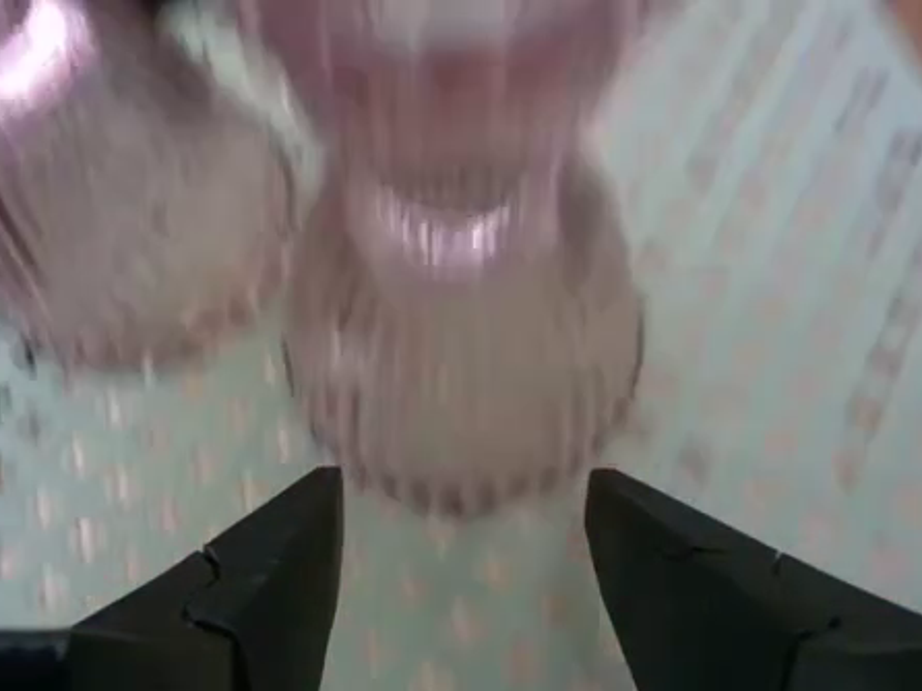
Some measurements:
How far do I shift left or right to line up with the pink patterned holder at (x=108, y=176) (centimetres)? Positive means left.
6.4
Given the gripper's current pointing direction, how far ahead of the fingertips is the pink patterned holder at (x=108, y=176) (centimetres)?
2.8
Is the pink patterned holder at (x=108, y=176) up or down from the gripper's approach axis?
up
